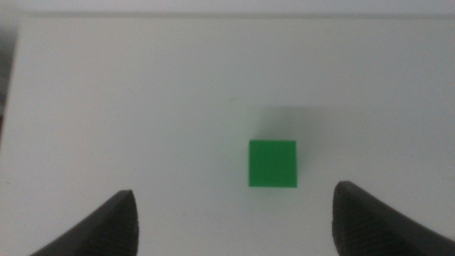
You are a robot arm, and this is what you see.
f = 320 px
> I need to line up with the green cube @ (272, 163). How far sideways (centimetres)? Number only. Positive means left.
-4.3
